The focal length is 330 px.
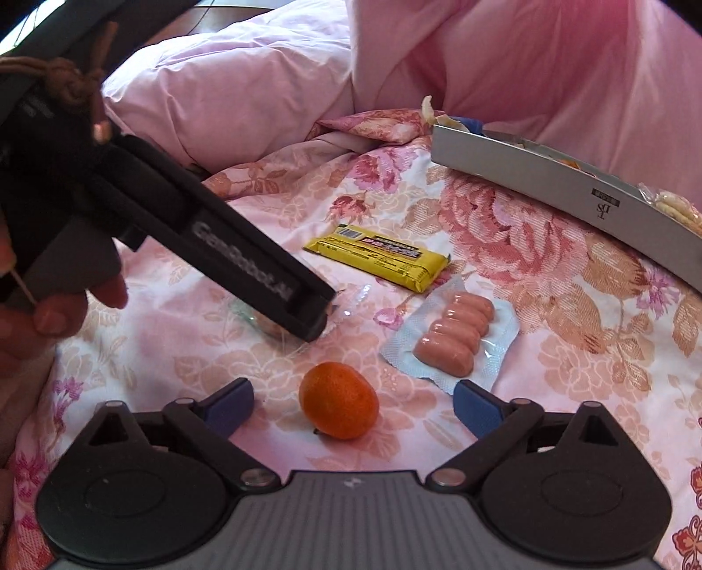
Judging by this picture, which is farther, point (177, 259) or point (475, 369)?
point (177, 259)

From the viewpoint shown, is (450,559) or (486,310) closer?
(450,559)

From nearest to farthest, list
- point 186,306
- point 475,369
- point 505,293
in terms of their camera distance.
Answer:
point 475,369 → point 186,306 → point 505,293

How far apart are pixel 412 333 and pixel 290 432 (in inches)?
3.67

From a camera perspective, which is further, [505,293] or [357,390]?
[505,293]

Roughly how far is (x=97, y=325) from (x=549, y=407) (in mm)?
264

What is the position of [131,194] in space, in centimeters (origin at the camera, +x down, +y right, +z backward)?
(-2.8, -5.6, -6.4)

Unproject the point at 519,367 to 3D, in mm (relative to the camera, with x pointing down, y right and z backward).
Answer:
(37, 96, -170)

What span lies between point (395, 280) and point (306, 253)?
0.08 metres

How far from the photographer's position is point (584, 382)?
0.16m

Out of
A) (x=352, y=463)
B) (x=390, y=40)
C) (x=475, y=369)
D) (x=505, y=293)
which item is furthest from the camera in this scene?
(x=390, y=40)

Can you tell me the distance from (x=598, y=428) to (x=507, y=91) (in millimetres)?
514

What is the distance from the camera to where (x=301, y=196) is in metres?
0.34

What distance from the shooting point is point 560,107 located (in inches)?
14.48

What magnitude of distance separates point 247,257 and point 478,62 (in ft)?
1.51

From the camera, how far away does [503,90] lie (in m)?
0.38

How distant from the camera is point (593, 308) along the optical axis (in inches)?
7.68

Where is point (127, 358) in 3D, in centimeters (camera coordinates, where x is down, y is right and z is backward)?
(2.7, -11.4, -13.2)

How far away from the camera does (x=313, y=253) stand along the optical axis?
0.26 meters

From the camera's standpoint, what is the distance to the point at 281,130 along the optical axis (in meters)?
0.36

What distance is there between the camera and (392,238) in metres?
0.27

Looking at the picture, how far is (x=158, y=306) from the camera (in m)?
0.18

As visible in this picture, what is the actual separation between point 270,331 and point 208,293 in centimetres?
5.9
